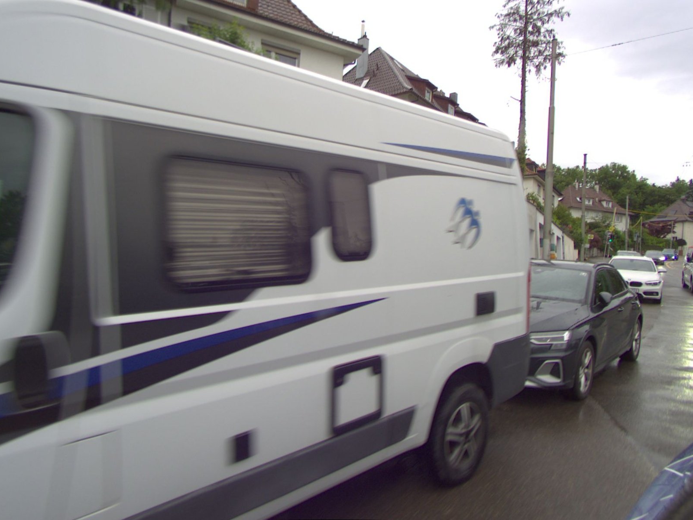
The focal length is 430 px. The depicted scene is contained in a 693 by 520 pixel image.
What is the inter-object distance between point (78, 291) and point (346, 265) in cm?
111

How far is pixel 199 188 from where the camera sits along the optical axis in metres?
1.78

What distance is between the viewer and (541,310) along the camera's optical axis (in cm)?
482

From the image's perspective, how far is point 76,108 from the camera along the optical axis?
1406mm

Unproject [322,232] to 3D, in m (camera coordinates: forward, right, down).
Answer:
(2.05, -0.12, -0.12)

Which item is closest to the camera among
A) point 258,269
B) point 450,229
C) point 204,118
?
point 204,118

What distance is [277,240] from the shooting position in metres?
2.07

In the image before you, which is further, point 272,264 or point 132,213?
point 272,264

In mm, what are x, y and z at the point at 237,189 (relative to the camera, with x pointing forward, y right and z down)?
(1898, -486, -301)

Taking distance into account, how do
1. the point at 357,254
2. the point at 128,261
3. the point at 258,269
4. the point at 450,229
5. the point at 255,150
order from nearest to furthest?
the point at 128,261, the point at 255,150, the point at 258,269, the point at 357,254, the point at 450,229

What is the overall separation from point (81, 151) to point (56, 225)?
268 mm

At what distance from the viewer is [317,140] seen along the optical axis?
77.0 inches

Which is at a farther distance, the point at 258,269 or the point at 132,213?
the point at 258,269

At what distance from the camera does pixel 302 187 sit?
208 cm

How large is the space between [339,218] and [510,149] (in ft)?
6.39

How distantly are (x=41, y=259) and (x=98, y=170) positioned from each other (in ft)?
1.10

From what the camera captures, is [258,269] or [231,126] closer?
[231,126]

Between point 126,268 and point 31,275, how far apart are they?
0.29 meters

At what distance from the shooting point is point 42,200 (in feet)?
4.35

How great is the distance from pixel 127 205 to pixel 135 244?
16 centimetres

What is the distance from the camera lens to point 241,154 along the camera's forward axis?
1748 mm

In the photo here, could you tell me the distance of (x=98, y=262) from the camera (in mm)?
1430

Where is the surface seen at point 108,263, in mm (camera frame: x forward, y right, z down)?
(1446, -817, 11)
